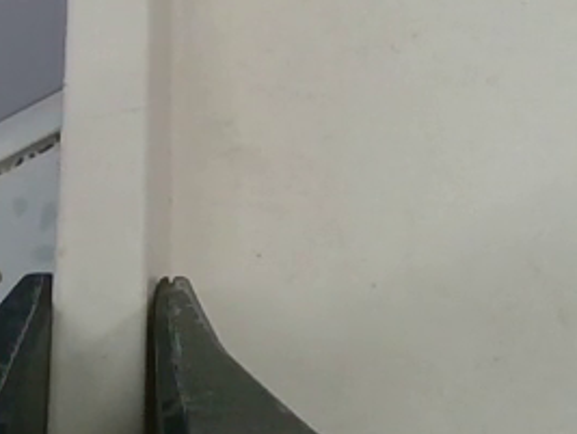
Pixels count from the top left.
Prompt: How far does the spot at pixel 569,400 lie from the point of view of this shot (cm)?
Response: 15.9cm.

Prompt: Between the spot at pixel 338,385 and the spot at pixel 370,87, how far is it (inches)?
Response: 2.3in.

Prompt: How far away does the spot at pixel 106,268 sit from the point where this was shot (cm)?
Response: 12.5cm.

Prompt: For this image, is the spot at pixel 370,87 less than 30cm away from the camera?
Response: Yep.

